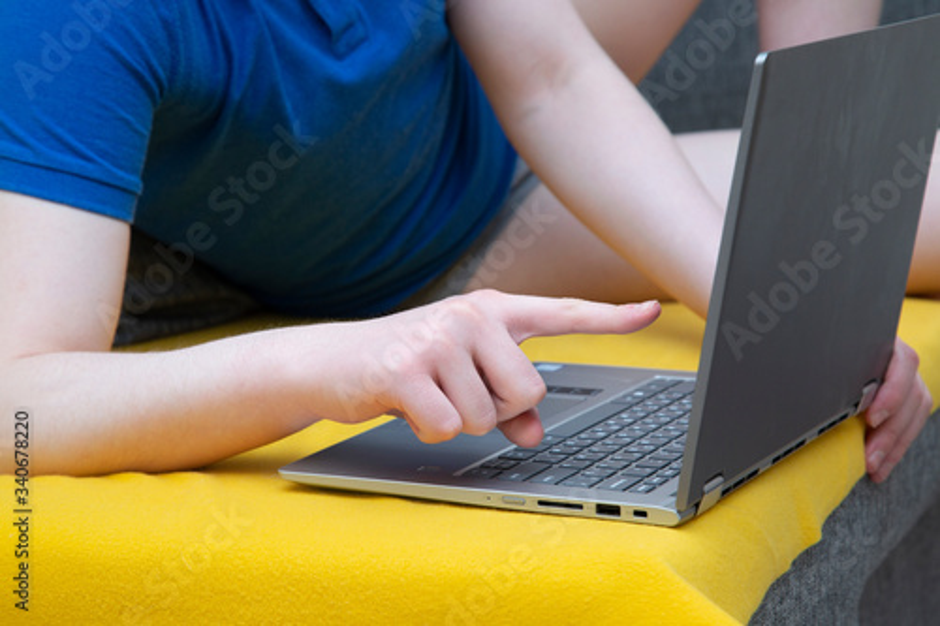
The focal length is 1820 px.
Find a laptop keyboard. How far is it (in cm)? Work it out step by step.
Location: (608, 444)
Endpoints: (463, 474), (687, 420)
Size in pixels = √((687 − 463)² + (474 − 420)²) = 230 px
Physical size ≈ 12.5 cm
Depth = focal length × physical size ÷ size in pixels = 1820 × 12.5 ÷ 230 = 98.9 cm
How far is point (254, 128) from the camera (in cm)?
125.7
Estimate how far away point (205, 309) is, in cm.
147.0
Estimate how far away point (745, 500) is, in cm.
96.8
